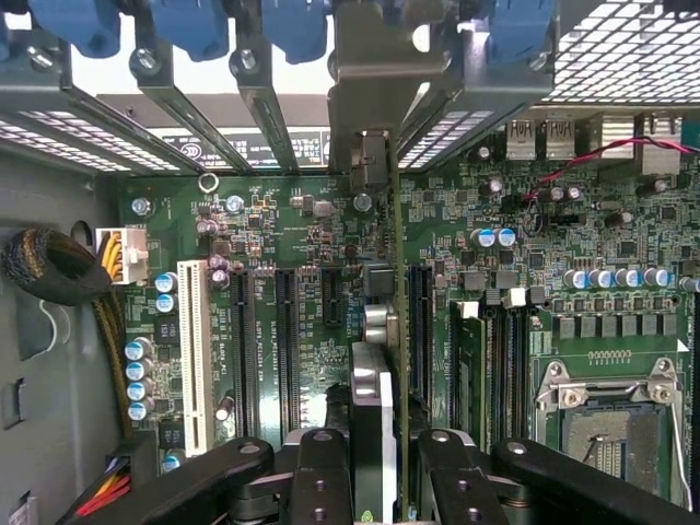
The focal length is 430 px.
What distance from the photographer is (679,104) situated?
16.6 centimetres

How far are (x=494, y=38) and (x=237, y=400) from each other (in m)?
0.17

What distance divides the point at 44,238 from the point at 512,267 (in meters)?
0.19

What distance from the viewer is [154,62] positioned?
86 millimetres

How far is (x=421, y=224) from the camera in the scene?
0.20 metres

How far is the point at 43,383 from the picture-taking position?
151 mm

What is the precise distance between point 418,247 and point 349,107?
103 mm

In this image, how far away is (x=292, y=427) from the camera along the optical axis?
201 mm

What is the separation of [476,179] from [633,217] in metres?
0.08

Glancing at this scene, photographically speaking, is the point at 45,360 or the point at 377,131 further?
the point at 45,360

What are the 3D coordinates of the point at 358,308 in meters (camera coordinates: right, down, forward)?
(0.004, 0.019, 0.201)

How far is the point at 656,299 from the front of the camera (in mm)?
208

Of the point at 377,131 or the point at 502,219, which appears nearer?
the point at 377,131

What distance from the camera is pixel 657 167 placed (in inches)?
6.95

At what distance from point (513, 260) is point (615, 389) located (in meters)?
0.08

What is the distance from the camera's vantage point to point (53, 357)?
0.514 ft

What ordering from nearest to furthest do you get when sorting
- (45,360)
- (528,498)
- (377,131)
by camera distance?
(528,498), (377,131), (45,360)

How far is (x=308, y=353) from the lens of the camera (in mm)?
201

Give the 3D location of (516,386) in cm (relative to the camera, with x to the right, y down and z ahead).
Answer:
(8.1, 5.7, 20.6)

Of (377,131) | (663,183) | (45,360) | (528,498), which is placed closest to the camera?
(528,498)

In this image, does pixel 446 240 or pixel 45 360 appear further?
pixel 446 240

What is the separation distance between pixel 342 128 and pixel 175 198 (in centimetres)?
10.2

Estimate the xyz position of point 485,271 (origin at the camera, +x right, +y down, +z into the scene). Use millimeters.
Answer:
(64, 2, 203)
